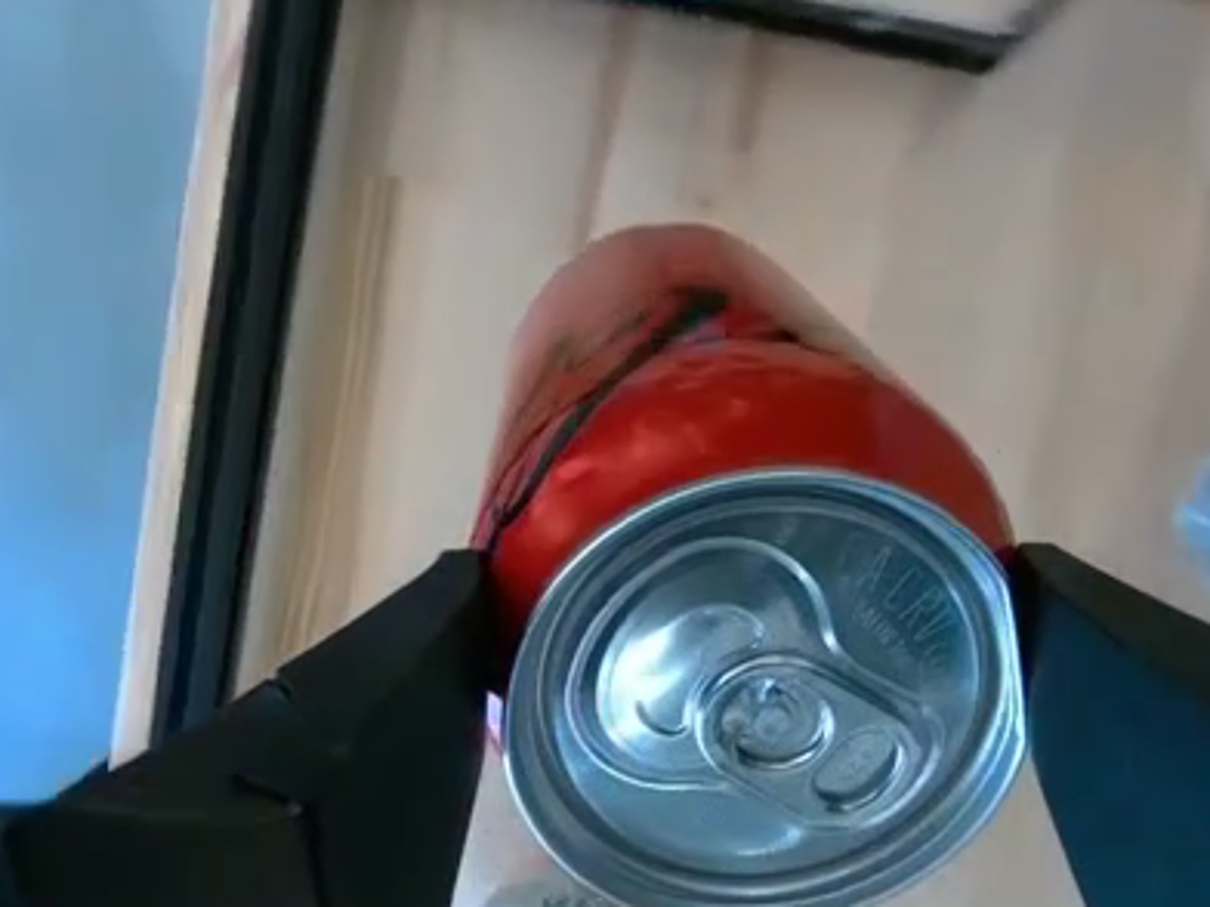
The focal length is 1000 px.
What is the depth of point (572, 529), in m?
0.10
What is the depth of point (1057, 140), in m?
0.29
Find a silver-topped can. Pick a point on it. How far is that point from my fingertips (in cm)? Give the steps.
Where the fingertips would meet: pixel (750, 600), depth ≈ 11.0 cm
Silver-topped can: pixel (763, 692), depth ≈ 9.8 cm
Forward = object depth − fingertip depth = 9.8 − 11.0 = -1.2 cm
Right of the fingertips ≈ 0.0 cm
Down from the fingertips ≈ 0.7 cm
Total distance = √(forward² + right² + down²) = √((-1.2)² + 0.0² + 0.7²) = 1.4 cm
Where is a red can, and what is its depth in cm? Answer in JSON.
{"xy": [689, 374], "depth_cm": 10.3}
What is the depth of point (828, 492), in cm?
9.3
